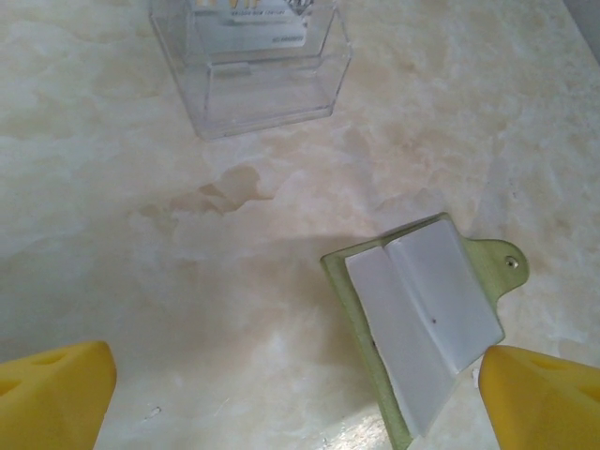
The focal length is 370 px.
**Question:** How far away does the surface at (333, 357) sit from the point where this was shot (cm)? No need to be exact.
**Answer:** 22 centimetres

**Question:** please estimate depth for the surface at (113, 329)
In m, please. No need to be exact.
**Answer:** 0.18 metres

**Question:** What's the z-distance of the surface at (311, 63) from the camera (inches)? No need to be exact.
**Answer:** 11 inches

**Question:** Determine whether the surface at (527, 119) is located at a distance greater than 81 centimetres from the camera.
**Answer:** No

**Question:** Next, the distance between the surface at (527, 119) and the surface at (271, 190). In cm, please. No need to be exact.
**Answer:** 32 centimetres

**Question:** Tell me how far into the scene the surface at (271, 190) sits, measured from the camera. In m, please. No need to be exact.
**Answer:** 0.24 metres

